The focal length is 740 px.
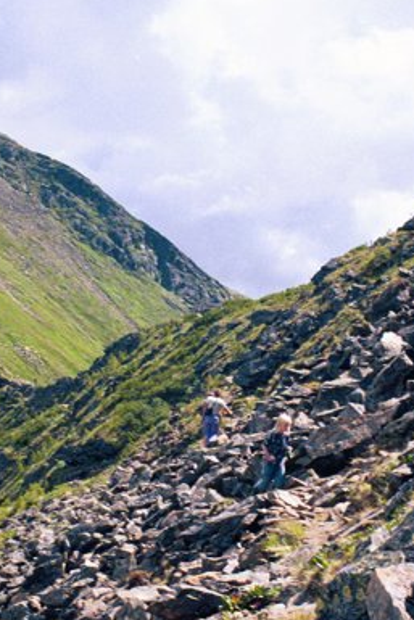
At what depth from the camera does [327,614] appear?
7683 millimetres

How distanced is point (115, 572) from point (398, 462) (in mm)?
6699

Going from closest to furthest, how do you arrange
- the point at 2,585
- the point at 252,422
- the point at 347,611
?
the point at 347,611 < the point at 2,585 < the point at 252,422

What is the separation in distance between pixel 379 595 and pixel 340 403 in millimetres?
12802

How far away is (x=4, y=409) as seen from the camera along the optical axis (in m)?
64.3

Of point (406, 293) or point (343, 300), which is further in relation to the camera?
point (343, 300)

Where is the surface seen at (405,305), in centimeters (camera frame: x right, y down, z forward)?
(664, -10, 2531)

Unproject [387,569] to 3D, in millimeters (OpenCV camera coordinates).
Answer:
(1717, 2464, 6845)

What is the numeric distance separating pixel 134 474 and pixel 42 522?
3.67 metres

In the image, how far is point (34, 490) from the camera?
34576 mm

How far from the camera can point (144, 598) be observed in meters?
11.9

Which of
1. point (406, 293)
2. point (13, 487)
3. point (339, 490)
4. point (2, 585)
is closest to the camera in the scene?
point (339, 490)

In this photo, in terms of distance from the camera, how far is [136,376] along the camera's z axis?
159ft

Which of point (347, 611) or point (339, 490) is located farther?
point (339, 490)

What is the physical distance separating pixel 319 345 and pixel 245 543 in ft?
52.4

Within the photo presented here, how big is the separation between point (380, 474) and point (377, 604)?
6101 mm

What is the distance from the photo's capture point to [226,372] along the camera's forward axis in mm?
36073

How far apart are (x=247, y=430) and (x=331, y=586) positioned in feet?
46.2

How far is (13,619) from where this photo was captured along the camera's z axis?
1467 centimetres

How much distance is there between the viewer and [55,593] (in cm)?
1472

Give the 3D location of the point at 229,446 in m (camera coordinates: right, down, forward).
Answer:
(0.64, 3.87, 20.46)

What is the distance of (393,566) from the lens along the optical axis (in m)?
7.09

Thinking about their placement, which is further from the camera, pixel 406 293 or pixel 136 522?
pixel 406 293
